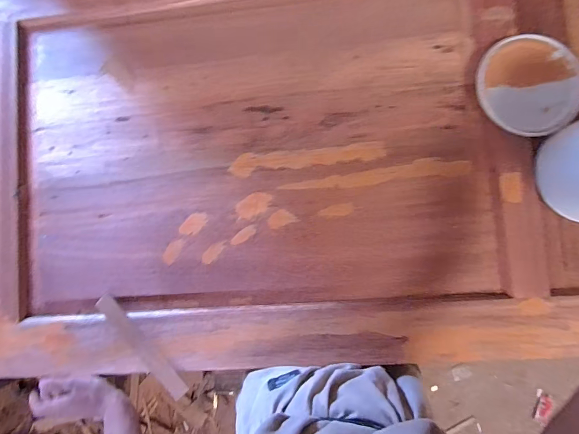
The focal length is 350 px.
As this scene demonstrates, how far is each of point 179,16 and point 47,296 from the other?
0.615 m

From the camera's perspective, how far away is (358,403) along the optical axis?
0.495m

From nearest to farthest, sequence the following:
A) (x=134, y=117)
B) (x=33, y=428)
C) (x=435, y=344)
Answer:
(x=435, y=344) → (x=134, y=117) → (x=33, y=428)

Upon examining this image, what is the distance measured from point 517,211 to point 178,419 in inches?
59.34

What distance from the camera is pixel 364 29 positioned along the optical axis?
2.352 ft

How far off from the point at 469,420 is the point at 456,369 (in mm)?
229

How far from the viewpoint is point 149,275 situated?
64.9cm

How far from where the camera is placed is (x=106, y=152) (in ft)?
2.257

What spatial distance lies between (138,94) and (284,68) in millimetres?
292

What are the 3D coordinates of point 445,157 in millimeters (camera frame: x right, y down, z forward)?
(277, -106, 650)

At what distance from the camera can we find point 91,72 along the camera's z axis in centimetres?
70.5

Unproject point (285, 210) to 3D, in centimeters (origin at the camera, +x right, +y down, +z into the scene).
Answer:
(-0.9, -1.2, 65.2)

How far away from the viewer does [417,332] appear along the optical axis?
626 mm

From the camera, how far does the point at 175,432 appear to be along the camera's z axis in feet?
4.864

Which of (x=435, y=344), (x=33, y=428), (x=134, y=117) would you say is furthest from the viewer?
(x=33, y=428)

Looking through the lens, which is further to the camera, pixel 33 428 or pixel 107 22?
pixel 33 428

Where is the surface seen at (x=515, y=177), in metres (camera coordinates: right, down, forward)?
(0.388, -0.069, 0.635)

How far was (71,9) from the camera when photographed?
2.333 feet

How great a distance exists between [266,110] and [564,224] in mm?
561

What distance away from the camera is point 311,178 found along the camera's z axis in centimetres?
65.9

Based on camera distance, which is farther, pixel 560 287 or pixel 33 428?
pixel 33 428

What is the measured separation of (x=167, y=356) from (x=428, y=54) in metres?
0.739

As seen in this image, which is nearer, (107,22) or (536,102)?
(536,102)
